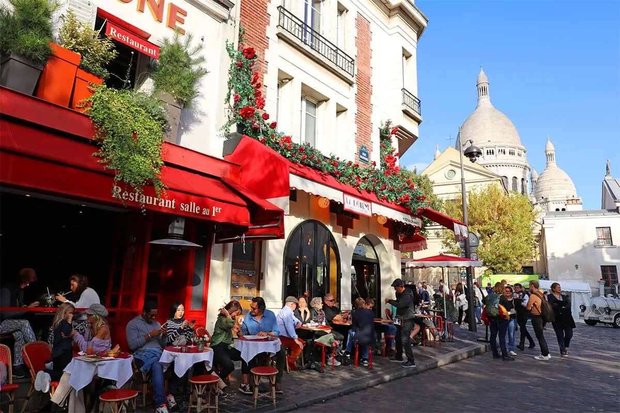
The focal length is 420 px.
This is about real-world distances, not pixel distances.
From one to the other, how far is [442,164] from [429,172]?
1.76 m

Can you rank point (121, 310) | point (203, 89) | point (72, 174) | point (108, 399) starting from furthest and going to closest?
point (203, 89), point (121, 310), point (72, 174), point (108, 399)

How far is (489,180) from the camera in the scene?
45.2m

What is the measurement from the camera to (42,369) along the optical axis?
17.4ft

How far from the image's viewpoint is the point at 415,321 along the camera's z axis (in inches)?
436

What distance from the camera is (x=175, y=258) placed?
781 cm

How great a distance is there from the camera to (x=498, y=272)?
36.0m

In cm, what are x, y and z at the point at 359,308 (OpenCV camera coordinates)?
(103, 211, 855)

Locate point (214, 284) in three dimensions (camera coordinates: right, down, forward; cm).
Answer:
(-184, 151, 802)

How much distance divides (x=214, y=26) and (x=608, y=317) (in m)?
23.5

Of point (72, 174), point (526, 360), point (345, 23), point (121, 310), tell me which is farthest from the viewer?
point (345, 23)

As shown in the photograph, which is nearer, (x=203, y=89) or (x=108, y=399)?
(x=108, y=399)

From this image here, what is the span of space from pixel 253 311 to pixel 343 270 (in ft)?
15.3

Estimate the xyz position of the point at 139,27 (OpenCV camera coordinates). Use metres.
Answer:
(-3.06, -3.21, 7.46)

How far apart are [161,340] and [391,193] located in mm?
7882

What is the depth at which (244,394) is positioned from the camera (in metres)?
6.38

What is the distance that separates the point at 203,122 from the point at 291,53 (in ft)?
11.5

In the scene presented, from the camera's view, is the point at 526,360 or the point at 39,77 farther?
the point at 526,360

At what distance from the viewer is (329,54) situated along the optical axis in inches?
460

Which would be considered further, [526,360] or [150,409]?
[526,360]

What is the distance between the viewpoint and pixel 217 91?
869 centimetres

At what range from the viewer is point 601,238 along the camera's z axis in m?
41.9

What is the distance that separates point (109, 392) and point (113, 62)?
231 inches
